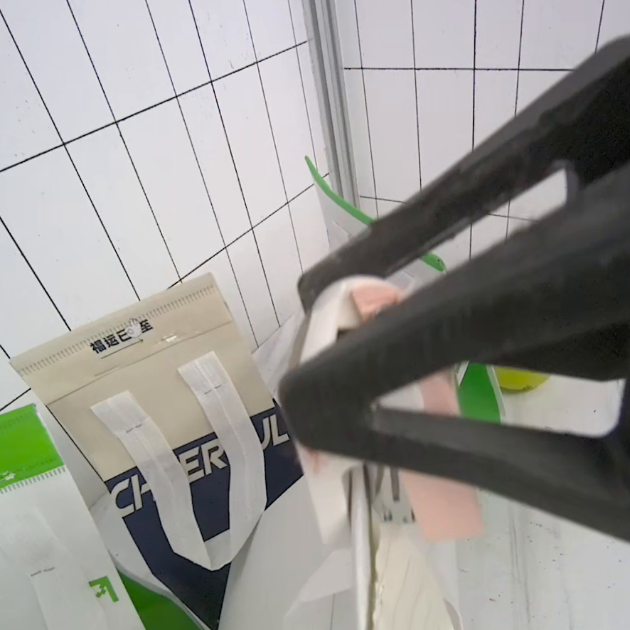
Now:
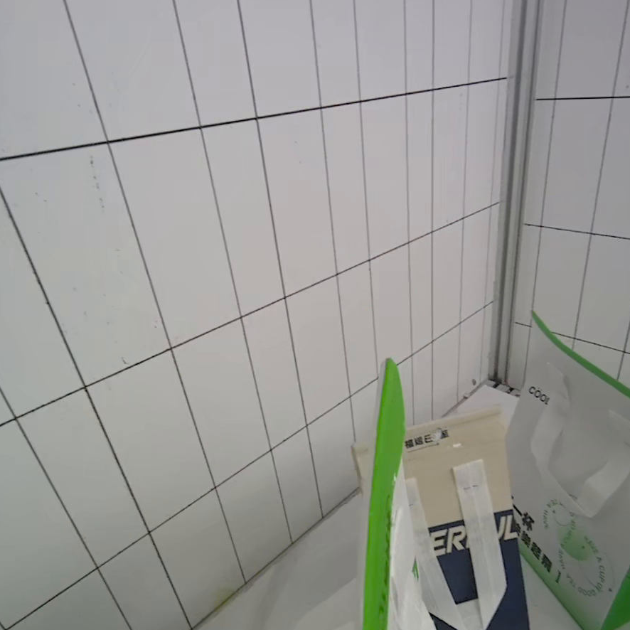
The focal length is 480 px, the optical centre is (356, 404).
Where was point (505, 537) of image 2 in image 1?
[273, 442]
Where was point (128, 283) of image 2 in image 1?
out of view
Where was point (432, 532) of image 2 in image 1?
[180, 454]
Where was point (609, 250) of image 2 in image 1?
[437, 87]
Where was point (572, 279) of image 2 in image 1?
[405, 132]
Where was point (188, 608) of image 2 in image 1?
out of view
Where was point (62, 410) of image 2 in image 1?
out of view
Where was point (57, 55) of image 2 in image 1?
out of view
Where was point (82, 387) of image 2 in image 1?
out of view
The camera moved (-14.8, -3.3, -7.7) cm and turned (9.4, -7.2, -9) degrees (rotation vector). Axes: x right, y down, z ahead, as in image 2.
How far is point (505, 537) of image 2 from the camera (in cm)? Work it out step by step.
In image 1: (273, 442)
Lens distortion: small, but non-square pixels can throw off triangulation
Estimated depth ≈ 40.2 cm
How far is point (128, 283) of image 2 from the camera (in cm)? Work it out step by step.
In image 1: out of view, so can't triangulate
Estimated depth ≈ 38.8 cm
